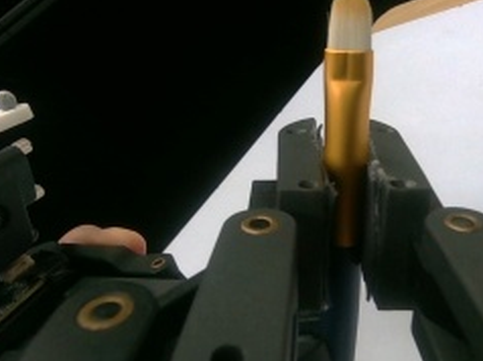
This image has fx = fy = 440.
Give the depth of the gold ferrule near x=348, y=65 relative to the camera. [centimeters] Somewhere near 9.5 centimeters.
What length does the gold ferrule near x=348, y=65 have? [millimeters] I'd put the gold ferrule near x=348, y=65 at 43 millimeters.
